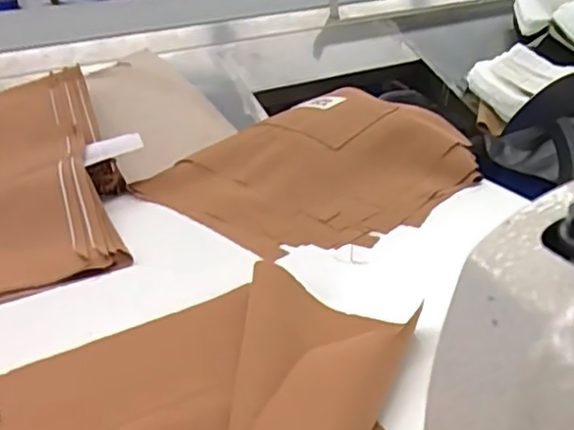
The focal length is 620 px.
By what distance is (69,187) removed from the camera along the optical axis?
618 mm

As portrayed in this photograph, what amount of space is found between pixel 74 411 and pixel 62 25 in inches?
42.06

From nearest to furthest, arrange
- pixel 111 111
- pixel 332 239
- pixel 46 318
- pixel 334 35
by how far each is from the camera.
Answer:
pixel 46 318, pixel 332 239, pixel 111 111, pixel 334 35

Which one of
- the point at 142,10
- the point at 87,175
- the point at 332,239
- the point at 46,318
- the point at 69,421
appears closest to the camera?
the point at 69,421

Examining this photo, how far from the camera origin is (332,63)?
1.047 m

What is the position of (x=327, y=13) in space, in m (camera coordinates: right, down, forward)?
(0.075, -0.370, 1.142)

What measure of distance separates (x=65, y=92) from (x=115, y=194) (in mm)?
272

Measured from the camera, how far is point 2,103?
2.842 ft

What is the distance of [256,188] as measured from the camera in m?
0.624

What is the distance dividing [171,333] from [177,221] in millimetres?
169

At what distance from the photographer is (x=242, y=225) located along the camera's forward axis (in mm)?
586

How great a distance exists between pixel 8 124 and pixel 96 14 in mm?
517

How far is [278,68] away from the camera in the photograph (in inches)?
41.68

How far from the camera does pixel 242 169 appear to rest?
651 millimetres

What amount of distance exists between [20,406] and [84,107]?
1.733 ft

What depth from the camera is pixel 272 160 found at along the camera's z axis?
2.137ft

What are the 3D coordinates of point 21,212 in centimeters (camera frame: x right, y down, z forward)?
(-23.9, -0.3, 59.9)

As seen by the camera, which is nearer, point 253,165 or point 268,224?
point 268,224

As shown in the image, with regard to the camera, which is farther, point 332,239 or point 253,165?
point 253,165

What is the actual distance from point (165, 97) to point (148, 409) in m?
0.604

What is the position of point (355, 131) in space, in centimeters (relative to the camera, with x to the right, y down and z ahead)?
(7.4, -8.9, 66.4)

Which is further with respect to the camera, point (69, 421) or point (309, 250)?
point (309, 250)

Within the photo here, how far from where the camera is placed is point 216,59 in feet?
3.358
